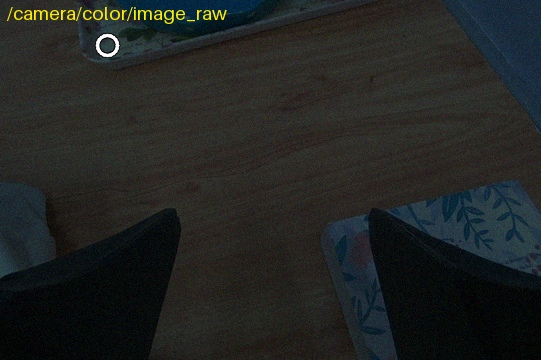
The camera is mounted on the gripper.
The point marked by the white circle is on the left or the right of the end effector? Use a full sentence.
With respect to the fingers, the point marked by the white circle is located on the left.
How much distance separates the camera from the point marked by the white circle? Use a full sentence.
In this image, the depth of the point marked by the white circle is roughly 30.0 cm.
